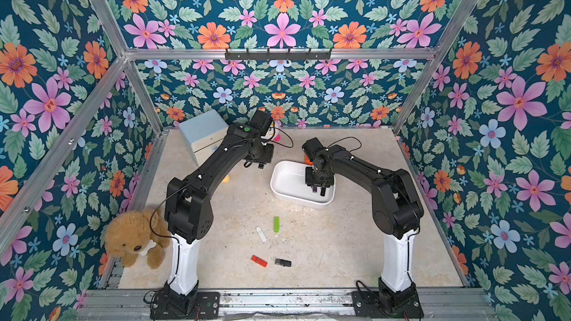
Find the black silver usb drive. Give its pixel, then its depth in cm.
(280, 262), 83.3 cm
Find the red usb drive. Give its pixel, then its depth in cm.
(261, 262), 83.5 cm
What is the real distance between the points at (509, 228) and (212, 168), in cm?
84.4
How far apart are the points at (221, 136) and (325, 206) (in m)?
0.502
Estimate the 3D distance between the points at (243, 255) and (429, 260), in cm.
62.6
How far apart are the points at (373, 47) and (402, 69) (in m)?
0.178
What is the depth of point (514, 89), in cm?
68.6
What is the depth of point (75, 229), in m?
0.752
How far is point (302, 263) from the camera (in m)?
0.834
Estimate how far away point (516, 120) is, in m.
0.680
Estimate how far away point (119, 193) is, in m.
0.964
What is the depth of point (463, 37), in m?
0.854
